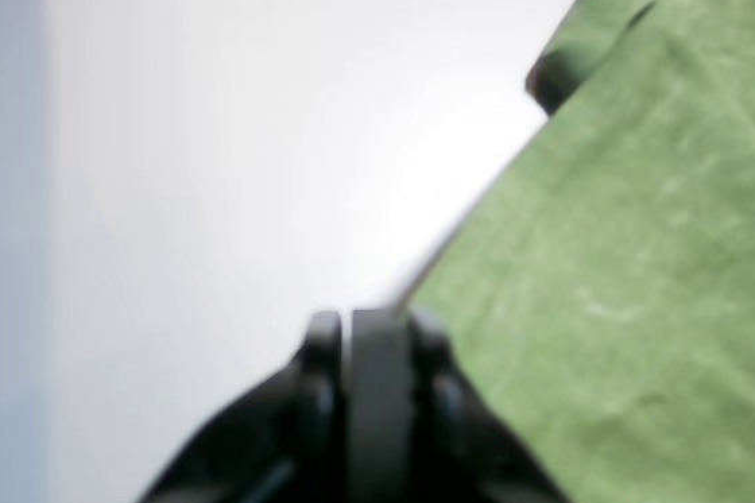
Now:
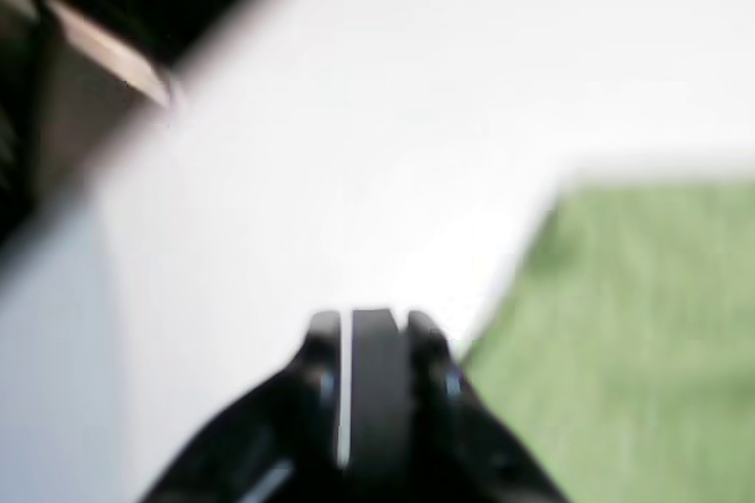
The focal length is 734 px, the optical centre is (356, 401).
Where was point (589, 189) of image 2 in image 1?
out of view
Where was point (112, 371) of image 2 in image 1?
[46, 47]
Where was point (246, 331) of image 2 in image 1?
[238, 0]
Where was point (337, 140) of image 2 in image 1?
out of view
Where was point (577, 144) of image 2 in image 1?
out of view
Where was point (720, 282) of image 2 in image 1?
out of view
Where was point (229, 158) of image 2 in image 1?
out of view
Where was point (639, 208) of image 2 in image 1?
out of view
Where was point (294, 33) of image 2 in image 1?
out of view
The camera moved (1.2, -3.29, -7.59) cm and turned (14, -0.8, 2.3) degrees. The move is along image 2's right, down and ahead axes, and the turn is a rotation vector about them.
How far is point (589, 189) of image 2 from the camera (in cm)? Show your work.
In image 1: out of view, so can't triangulate
Estimated depth ≈ 38.0 cm
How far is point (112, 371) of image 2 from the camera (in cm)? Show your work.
In image 1: (46, 47)
Lens distortion: small
With the camera's turn undone = (46, 47) rotated by (-14, 0.8, -2.3) degrees = (72, 261)
Parallax in y = 261 - 371 = -110 px
Pixels from centre = 261 - 401 = -140 px
Depth = (focal length * move down - pixels from centre * move ahead) / parallax = (734 * (-3.29) - (-140) * (-7.59)) / (-110) = (-2414.86 - 1062.6) / (-110) = -3477.46 / (-110) = 31.6 cm
